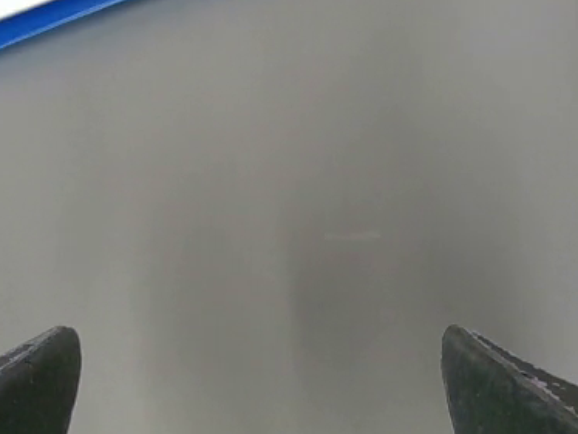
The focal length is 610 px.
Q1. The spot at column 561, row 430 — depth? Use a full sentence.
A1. The distance between the lens and the spot at column 561, row 430 is 8.8 cm.

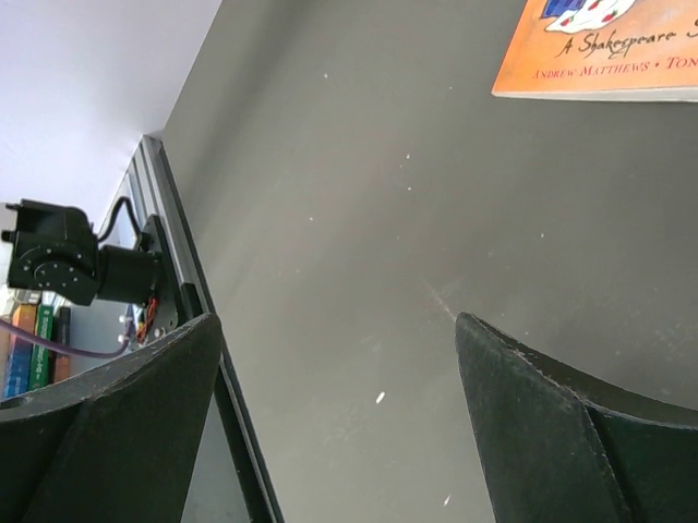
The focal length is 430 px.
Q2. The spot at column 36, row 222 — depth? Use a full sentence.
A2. The distance between the lens and the spot at column 36, row 222 is 40.8 cm.

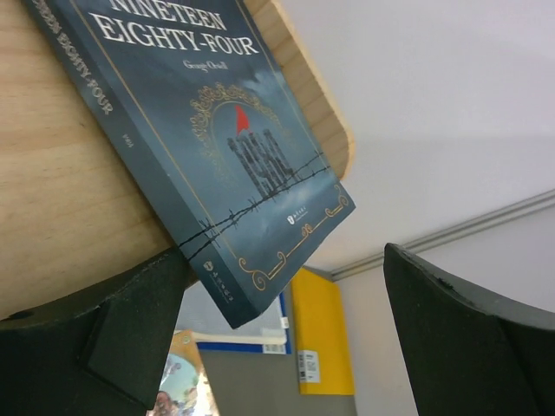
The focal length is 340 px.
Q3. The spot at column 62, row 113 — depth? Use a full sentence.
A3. The distance between the lens and the spot at column 62, row 113 is 14.0 cm.

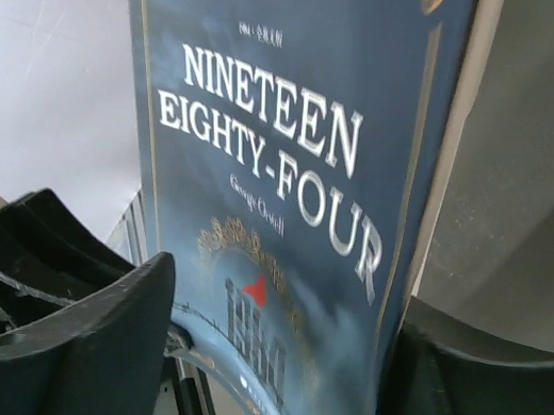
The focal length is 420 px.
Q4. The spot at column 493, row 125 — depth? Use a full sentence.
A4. The distance between the lens and the spot at column 493, row 125 is 27.8 cm.

